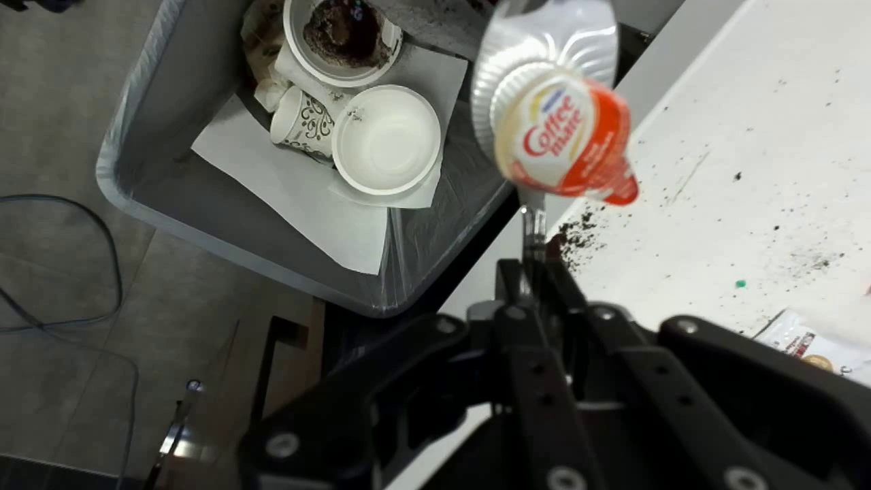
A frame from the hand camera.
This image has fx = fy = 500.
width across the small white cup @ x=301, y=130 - 8.6 cm
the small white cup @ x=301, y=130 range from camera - 71.5 cm
